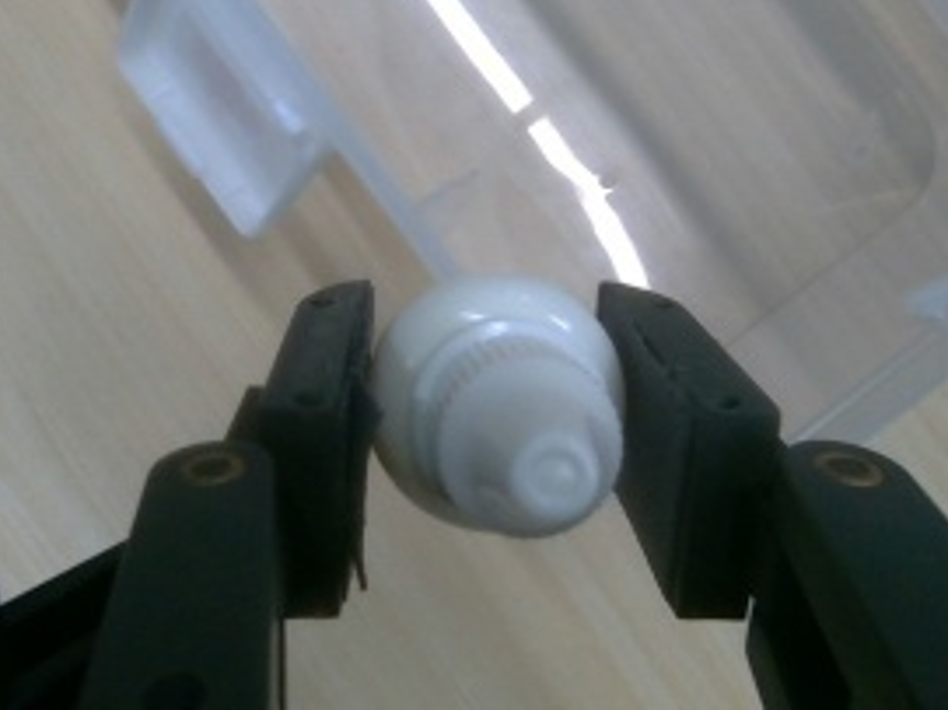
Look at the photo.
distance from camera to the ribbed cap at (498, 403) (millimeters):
75
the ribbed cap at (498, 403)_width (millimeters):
20
